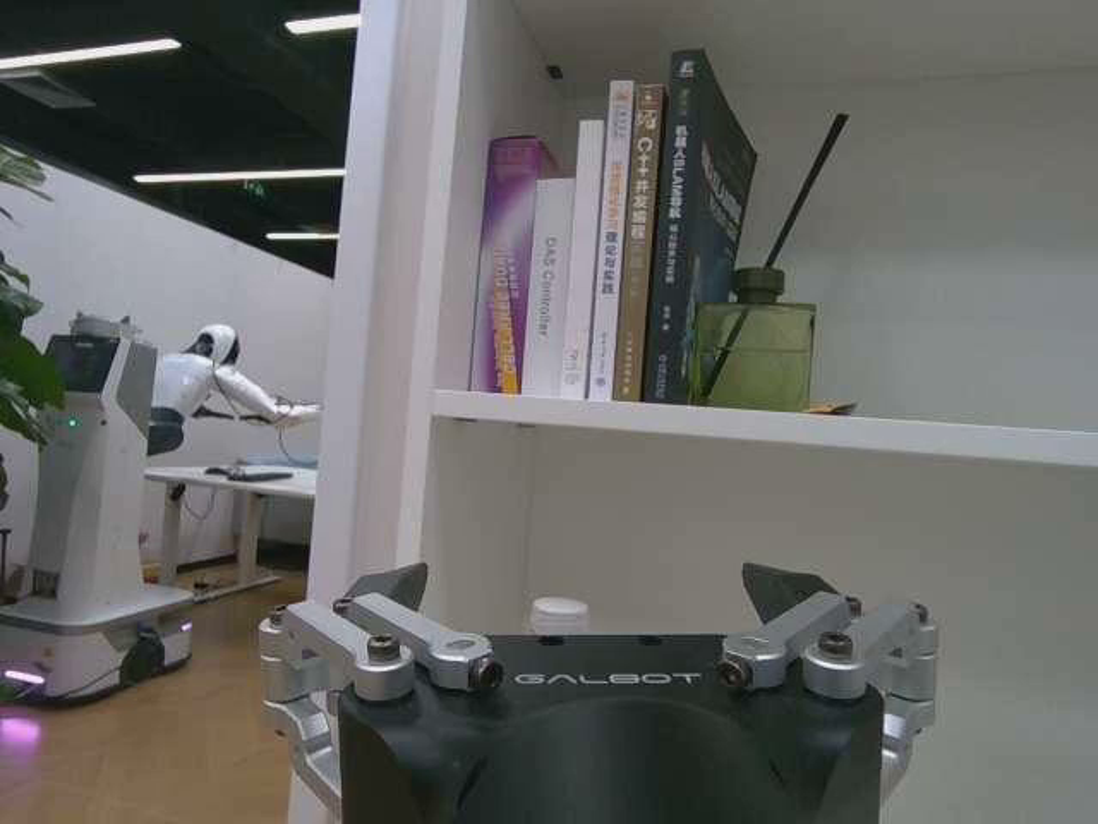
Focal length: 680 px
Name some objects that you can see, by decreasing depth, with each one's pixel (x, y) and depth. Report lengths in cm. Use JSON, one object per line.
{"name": "white desk", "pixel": [175, 479], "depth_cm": 311.9}
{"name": "purple book", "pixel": [515, 165], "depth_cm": 52.2}
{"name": "green glass bottle", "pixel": [755, 351], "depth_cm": 51.7}
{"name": "dark blue book", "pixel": [707, 160], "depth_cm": 51.6}
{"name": "white book", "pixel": [549, 263], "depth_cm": 51.0}
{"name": "white book", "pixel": [585, 210], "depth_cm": 49.7}
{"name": "white book", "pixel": [621, 93], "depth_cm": 49.3}
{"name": "brown book", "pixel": [651, 98], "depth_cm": 48.7}

